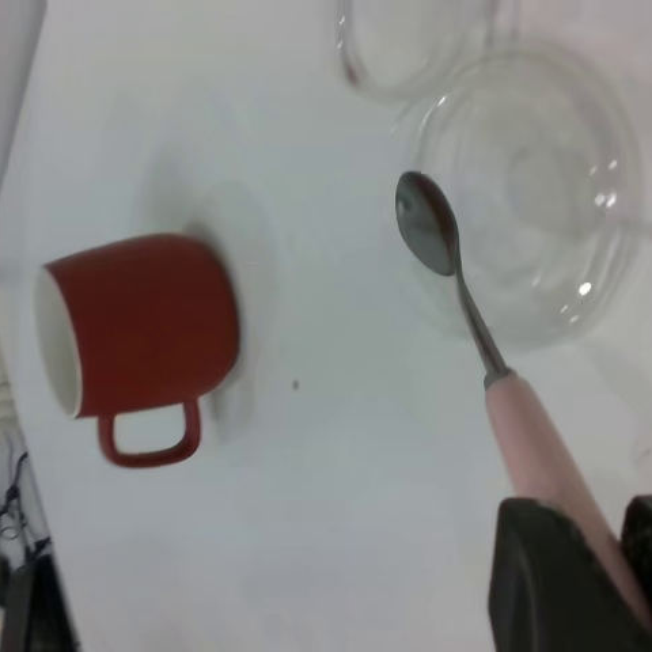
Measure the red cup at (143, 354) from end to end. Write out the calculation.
Real size ≈ 12.4 cm
Endpoints: (121, 242), (165, 463)
Apparent size = √((165 − 121)² + (463 − 242)²) = 225 px
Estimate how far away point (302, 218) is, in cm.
35.8
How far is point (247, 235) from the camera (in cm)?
40.4
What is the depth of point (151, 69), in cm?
46.5
